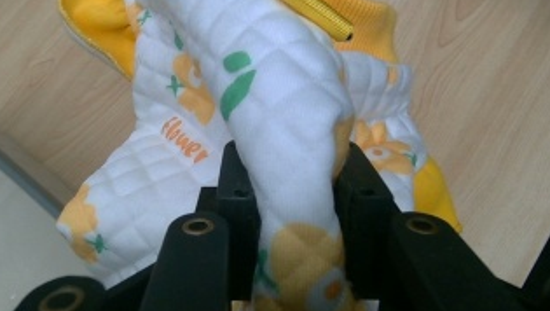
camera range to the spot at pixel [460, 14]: 318 millimeters
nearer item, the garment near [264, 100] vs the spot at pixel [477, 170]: the garment near [264, 100]
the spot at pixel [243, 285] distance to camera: 81 millimeters
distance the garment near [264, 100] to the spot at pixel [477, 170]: 268 millimeters
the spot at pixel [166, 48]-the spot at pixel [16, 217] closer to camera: the spot at pixel [166, 48]
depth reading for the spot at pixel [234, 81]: 82 millimeters
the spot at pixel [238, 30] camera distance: 84 millimeters
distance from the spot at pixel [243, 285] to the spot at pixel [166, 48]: 91 millimeters
